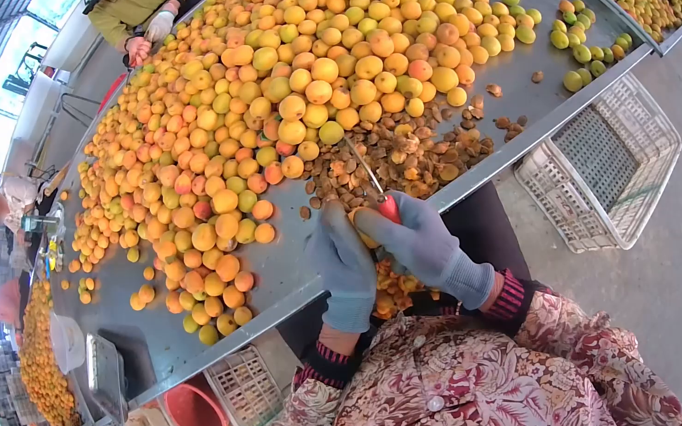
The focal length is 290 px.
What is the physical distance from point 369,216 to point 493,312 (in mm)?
148

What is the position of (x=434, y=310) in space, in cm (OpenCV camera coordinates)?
(13.1, 13.7, 36.9)

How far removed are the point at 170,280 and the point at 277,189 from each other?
287 mm

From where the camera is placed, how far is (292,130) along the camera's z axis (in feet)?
1.49

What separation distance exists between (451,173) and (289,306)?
31.2 cm

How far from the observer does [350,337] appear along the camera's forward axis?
28.2 cm

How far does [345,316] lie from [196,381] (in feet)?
2.19

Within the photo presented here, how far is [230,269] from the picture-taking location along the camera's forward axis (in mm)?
469

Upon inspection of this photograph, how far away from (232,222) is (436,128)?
38.1 cm

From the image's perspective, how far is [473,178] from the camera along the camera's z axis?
362 millimetres

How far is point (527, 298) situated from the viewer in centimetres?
21.7

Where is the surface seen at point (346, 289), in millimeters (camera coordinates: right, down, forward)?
(5, 76, 279)

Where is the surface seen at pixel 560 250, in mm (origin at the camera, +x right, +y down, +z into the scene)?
(645, 95, 652)

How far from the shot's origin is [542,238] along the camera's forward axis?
67.8 centimetres

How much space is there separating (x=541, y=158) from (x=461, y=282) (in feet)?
1.79

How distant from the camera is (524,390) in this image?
13.9cm

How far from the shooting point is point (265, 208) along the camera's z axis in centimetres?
48.2

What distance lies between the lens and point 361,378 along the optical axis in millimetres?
249
